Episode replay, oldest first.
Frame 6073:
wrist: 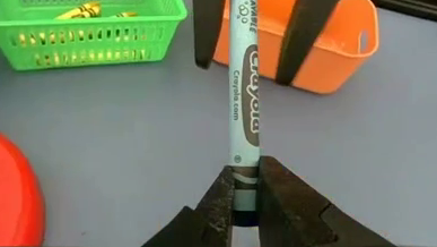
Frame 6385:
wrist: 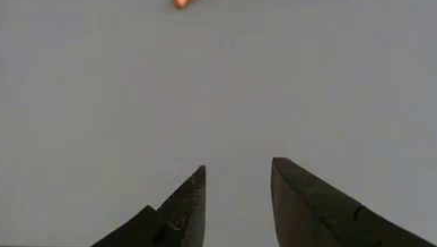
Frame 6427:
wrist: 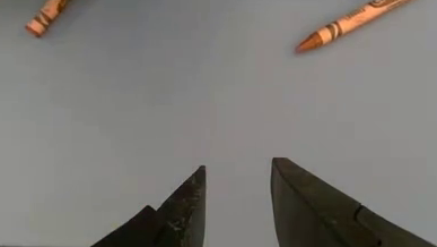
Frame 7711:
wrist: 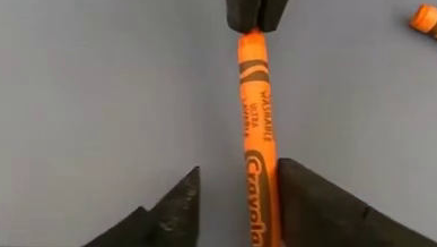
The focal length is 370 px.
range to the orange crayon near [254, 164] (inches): 3.9
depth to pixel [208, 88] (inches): 4.7
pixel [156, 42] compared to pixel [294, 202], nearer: pixel [294, 202]
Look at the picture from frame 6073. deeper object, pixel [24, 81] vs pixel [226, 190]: pixel [24, 81]
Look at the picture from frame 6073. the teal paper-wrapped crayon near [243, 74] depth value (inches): 4.1
